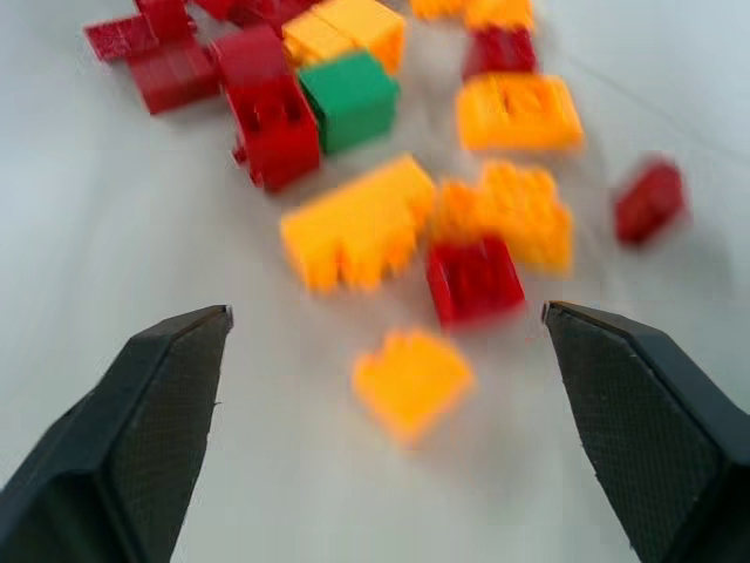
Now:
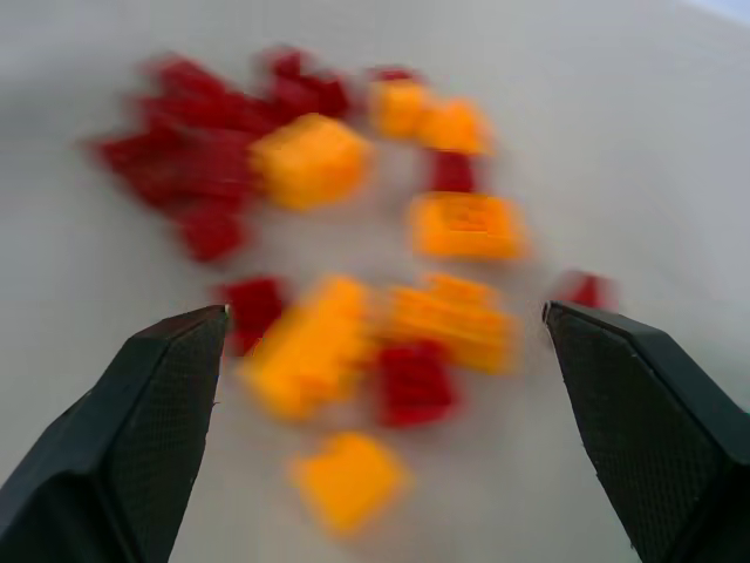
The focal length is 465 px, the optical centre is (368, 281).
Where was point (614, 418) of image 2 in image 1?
on the gripper
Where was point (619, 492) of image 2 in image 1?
on the gripper
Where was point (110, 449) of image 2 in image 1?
on the gripper
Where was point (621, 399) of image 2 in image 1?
on the gripper
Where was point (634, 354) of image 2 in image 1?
on the gripper
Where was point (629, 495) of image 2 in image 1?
on the gripper
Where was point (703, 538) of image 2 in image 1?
on the gripper
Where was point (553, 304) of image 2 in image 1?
on the gripper
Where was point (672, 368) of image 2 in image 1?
on the gripper
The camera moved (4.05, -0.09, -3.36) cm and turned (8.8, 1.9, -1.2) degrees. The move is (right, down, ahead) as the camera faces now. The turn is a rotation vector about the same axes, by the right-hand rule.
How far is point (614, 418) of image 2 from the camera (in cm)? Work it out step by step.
Same point in image 1: it moves with the camera, so can't triangulate
Depth by eye ≈ 7.6 cm
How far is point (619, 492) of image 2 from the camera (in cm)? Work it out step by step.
Same point in image 1: it moves with the camera, so can't triangulate
Depth by eye ≈ 7.5 cm
